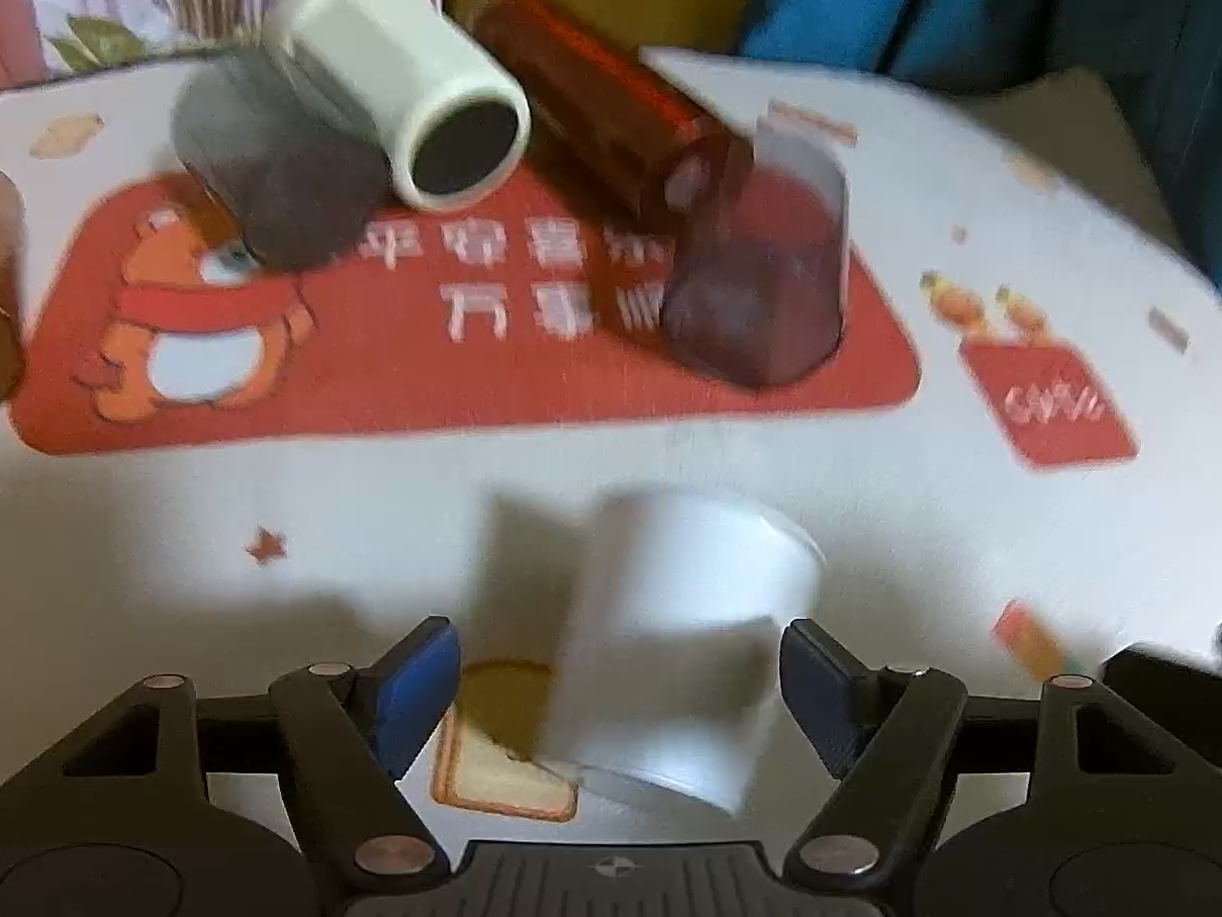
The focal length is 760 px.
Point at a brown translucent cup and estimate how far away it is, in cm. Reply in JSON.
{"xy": [755, 304], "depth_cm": 24.8}
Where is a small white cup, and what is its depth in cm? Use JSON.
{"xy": [692, 582], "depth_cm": 14.4}
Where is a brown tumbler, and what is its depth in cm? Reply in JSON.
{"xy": [648, 140], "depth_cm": 29.8}
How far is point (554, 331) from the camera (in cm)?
28.2
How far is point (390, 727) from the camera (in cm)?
10.5
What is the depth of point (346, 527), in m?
0.216
